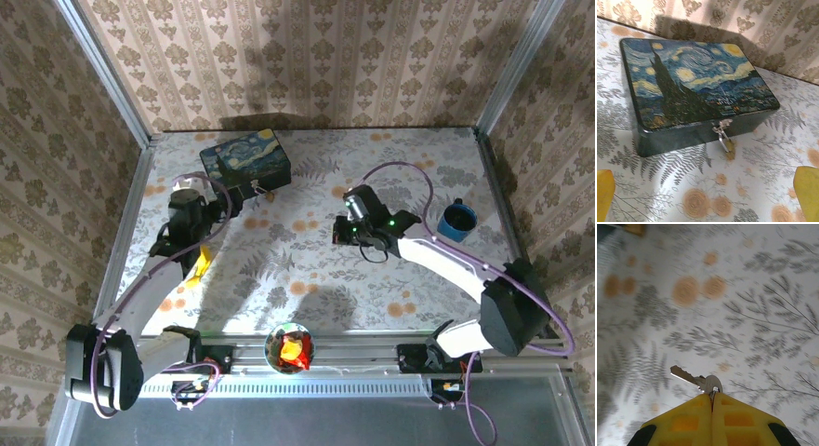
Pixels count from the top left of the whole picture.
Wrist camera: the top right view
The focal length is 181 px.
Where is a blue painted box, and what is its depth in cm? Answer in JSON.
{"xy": [699, 83], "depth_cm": 28.4}
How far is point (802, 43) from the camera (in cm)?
49.0
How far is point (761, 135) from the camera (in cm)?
38.1
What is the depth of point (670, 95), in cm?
25.3
